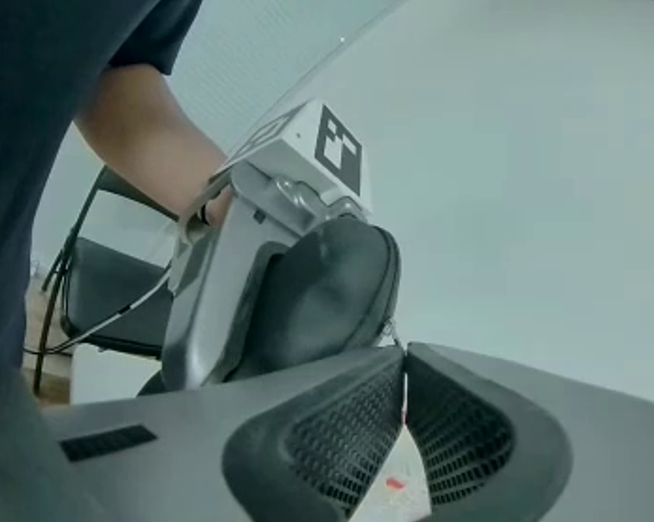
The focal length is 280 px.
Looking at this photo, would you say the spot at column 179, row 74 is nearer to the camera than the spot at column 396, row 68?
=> yes
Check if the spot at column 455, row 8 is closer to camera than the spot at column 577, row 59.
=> no
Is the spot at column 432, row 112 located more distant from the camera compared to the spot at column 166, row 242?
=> no
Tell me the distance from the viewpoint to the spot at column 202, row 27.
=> It's 79.2 cm away.
